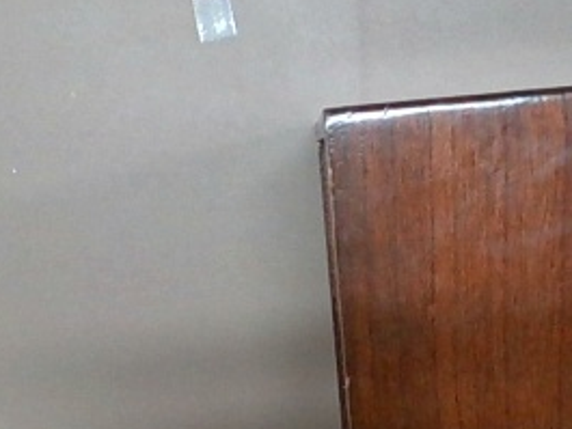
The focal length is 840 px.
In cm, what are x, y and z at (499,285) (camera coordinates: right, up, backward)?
(8.7, -2.9, -34.4)

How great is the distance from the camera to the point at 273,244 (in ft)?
1.813

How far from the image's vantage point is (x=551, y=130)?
1.112ft

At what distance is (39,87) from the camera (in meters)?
0.547

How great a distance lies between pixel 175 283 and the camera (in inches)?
21.86

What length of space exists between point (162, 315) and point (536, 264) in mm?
287

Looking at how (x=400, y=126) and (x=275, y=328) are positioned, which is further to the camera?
(x=275, y=328)

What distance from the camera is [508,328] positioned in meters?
0.345

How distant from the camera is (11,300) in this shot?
55.7 centimetres

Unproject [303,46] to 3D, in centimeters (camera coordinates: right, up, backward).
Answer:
(1.1, 10.8, -54.3)

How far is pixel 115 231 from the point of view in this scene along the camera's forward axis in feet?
1.815

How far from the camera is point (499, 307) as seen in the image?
0.344m

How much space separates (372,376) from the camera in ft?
1.136

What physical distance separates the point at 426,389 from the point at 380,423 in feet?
0.078

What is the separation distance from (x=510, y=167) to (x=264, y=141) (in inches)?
9.23

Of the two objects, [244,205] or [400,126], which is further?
[244,205]

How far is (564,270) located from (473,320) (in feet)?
0.138

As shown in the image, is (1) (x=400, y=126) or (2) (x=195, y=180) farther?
(2) (x=195, y=180)

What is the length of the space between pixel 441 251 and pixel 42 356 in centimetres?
32.6

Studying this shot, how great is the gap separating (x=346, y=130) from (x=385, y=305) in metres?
0.073

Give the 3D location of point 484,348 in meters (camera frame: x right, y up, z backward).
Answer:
(0.082, -0.056, -0.345)
